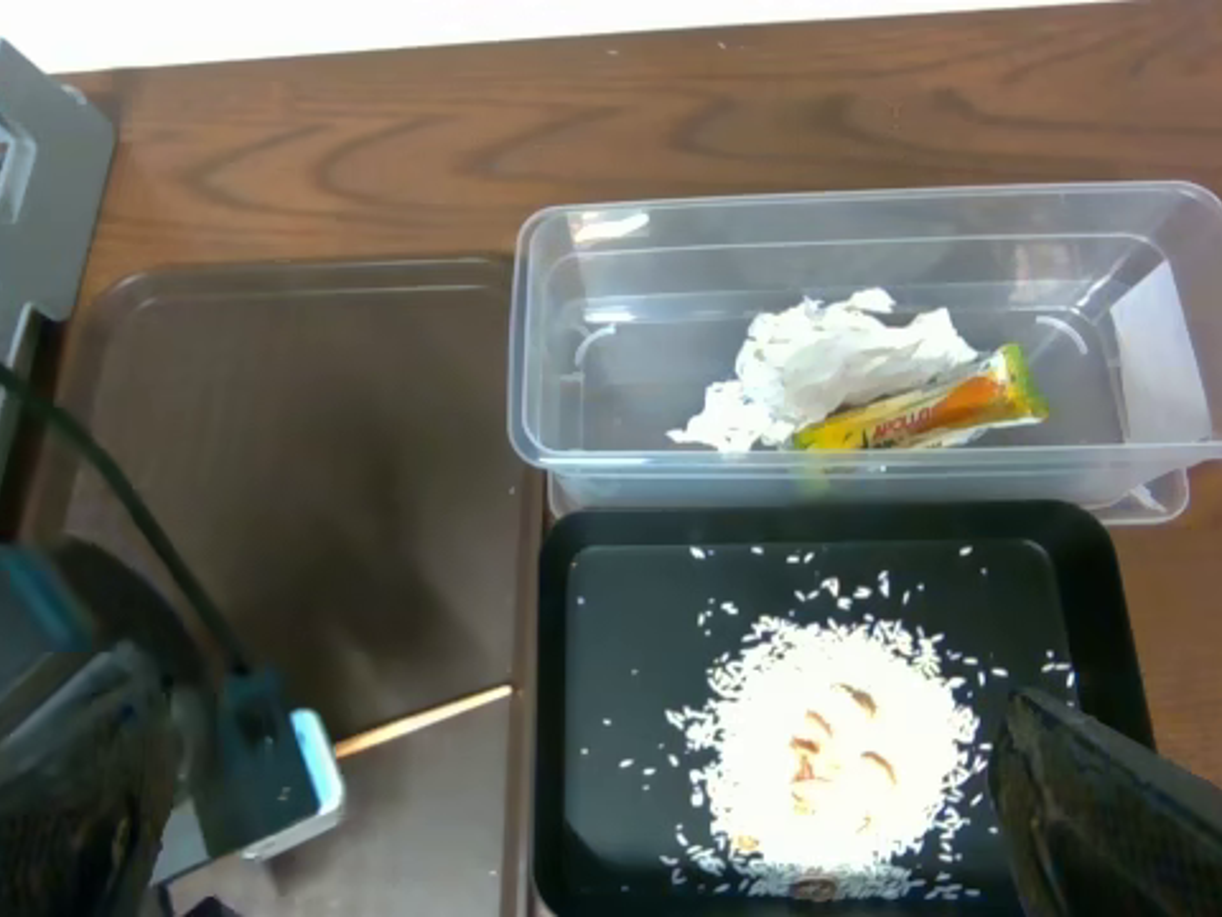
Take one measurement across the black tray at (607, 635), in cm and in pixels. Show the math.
True size: about 27.3 cm
Edges: (538, 710), (1144, 710)
Size in the image = 1144 - 538 = 606 px
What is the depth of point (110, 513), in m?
0.481
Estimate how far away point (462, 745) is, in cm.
41.5
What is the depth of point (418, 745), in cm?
41.7
